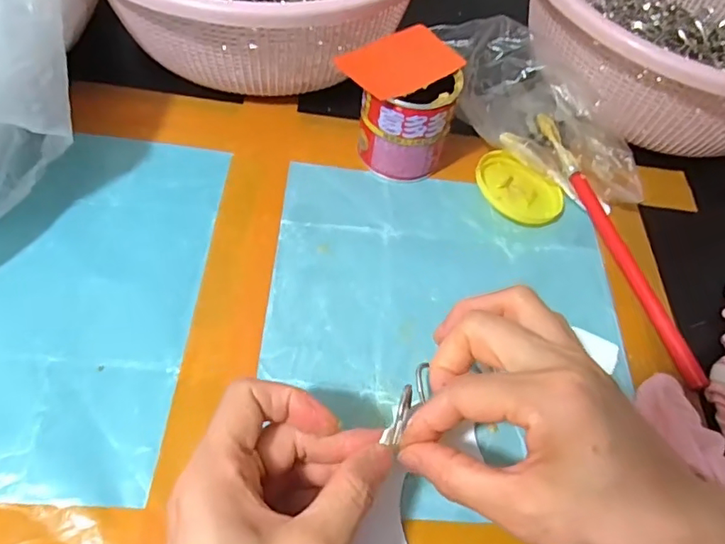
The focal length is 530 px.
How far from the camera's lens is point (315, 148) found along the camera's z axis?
0.40 m

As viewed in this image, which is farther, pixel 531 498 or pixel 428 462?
pixel 428 462

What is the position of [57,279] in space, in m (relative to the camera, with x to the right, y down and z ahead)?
(-0.182, 0.004, 0.316)

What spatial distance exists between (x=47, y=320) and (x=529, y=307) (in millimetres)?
261

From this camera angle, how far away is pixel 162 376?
29.2 cm

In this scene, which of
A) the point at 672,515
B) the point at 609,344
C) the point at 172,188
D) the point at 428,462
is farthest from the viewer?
the point at 172,188

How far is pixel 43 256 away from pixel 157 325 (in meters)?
0.09

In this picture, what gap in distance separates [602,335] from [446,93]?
0.598 ft

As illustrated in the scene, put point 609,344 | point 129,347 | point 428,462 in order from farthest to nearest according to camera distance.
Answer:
point 609,344 → point 129,347 → point 428,462

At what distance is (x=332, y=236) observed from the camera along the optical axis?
35.6 centimetres

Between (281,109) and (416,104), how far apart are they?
13.4cm

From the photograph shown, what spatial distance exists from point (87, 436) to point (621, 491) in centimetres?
24.5

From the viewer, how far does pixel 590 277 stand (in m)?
0.35

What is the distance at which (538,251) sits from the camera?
36.6cm

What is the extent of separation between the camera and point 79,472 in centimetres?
25.9

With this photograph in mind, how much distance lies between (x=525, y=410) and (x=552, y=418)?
0.01 meters

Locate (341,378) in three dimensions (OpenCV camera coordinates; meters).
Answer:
(-0.012, 0.061, 0.303)

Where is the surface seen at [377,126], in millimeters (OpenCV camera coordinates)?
(10, -99, 360)

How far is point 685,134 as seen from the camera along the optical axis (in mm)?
393

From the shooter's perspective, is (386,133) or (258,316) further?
(386,133)

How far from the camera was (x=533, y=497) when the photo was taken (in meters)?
0.20

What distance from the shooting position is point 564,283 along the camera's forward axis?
0.35 m

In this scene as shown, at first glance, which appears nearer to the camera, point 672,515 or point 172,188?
point 672,515
